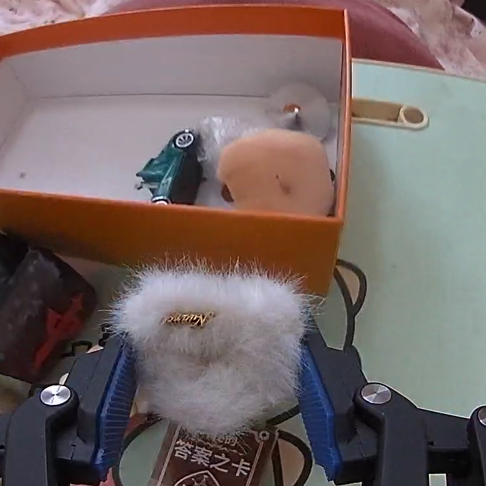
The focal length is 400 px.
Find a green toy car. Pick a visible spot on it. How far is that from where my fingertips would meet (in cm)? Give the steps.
Where the fingertips would meet: at (223, 317), depth: about 12.9 cm
Green toy car: at (170, 170), depth: about 20.9 cm
Forward = object depth - fingertip depth = 20.9 - 12.9 = 8.0 cm
Right of the fingertips: about -2.7 cm
Down from the fingertips: about -5.5 cm
Straight-line distance = sqrt(forward^2 + right^2 + down^2) = sqrt(8.0^2 + (-2.7)^2 + (-5.5)^2) = 10.1 cm
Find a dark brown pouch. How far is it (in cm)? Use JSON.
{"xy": [35, 319], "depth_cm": 16.1}
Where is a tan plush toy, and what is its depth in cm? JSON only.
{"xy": [274, 177], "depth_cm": 17.6}
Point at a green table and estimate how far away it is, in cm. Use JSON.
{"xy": [472, 177], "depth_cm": 19.8}
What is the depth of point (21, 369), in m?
0.155
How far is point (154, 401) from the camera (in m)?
0.105
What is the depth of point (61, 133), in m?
0.261
